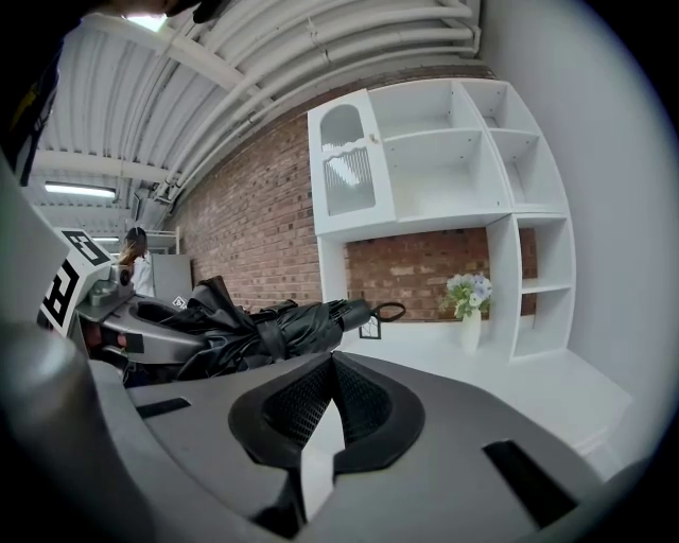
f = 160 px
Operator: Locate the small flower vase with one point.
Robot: <469, 314>
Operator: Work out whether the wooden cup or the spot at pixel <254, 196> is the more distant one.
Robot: I can't tell, because I don't see any wooden cup.
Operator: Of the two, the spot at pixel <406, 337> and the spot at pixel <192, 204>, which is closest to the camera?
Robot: The spot at pixel <406, 337>.
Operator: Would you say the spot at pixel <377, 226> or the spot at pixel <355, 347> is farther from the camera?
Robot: The spot at pixel <355, 347>.
